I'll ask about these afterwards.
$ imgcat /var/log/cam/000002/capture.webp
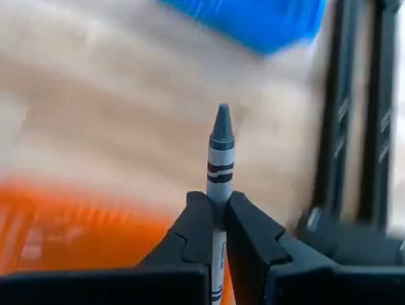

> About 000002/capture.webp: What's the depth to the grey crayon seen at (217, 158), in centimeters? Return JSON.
{"value_cm": 9.1}
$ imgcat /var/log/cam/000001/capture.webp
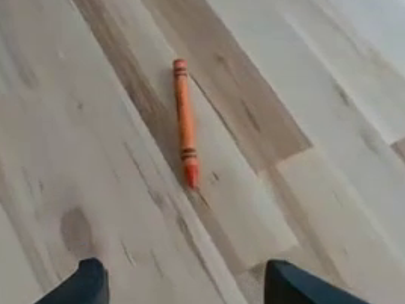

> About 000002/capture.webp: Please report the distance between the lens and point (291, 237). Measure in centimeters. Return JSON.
{"value_cm": 7.2}
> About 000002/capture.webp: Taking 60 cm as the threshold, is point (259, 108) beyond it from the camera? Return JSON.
{"value": false}
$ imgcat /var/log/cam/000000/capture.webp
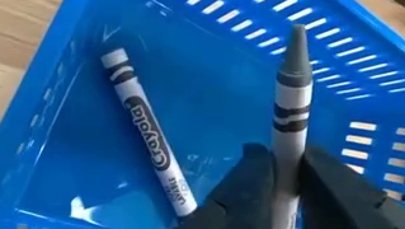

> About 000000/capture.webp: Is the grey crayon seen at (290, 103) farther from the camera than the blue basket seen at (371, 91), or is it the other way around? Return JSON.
{"value": "blue basket"}
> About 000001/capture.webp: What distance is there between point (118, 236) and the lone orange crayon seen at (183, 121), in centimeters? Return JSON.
{"value_cm": 8.3}
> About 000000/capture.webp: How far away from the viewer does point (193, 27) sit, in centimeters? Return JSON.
{"value_cm": 16.3}
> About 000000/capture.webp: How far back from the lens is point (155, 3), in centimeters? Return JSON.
{"value_cm": 15.6}
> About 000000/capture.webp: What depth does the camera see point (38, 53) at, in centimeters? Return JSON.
{"value_cm": 8.9}
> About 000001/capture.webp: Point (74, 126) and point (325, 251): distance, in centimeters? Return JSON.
{"value_cm": 16.4}
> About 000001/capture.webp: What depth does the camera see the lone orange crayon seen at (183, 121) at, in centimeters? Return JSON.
{"value_cm": 30.4}
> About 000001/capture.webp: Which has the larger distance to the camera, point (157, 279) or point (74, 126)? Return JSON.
{"value": "point (74, 126)"}
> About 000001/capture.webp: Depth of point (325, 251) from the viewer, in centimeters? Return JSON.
{"value_cm": 27.7}
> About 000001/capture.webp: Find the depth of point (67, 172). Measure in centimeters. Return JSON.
{"value_cm": 28.0}
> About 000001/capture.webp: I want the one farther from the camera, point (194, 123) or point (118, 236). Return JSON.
{"value": "point (194, 123)"}
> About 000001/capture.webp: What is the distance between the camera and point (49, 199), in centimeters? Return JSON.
{"value_cm": 27.0}
